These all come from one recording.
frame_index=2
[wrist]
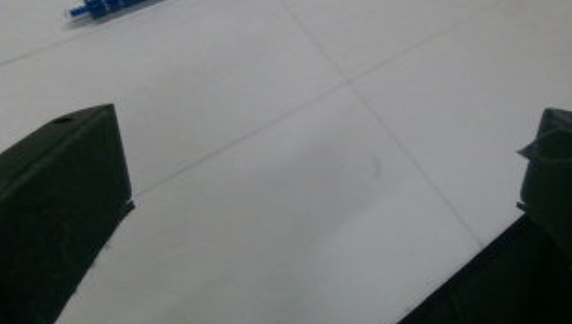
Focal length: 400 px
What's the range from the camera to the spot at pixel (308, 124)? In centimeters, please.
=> 20.4 centimeters.
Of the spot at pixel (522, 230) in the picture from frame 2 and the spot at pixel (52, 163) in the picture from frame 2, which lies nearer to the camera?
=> The spot at pixel (52, 163) in the picture from frame 2.
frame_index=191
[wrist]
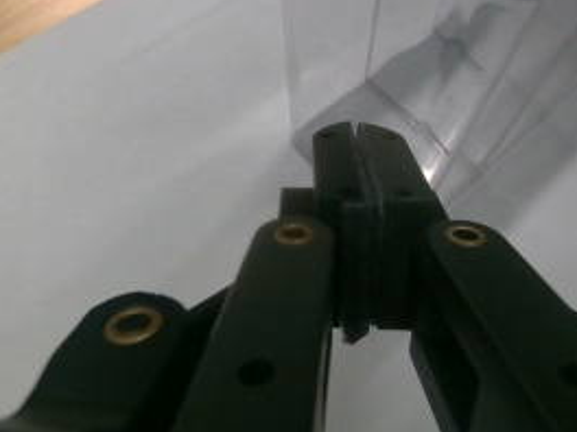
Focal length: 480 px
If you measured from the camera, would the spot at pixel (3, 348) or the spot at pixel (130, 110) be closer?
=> The spot at pixel (3, 348).
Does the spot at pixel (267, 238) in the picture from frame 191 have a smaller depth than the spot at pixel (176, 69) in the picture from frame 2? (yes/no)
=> Yes.
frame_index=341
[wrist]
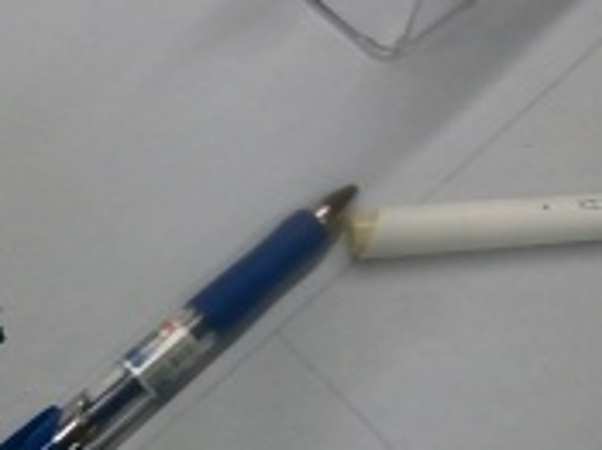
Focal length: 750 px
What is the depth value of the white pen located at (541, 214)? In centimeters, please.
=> 19.6 centimeters.
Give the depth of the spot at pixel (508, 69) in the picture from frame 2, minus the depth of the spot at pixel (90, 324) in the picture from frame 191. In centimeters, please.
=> 17.1 centimeters.
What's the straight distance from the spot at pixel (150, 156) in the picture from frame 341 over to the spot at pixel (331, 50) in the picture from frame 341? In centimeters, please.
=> 6.5 centimeters.
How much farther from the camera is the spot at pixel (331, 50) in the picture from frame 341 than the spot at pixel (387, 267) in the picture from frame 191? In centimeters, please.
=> 13.8 centimeters.
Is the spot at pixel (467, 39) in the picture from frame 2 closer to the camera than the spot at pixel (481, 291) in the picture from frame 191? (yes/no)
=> No.
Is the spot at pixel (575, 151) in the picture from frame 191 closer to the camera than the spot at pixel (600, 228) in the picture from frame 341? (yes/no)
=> Yes.
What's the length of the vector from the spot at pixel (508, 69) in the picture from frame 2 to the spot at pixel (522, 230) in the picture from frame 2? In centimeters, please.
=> 10.1 centimeters.
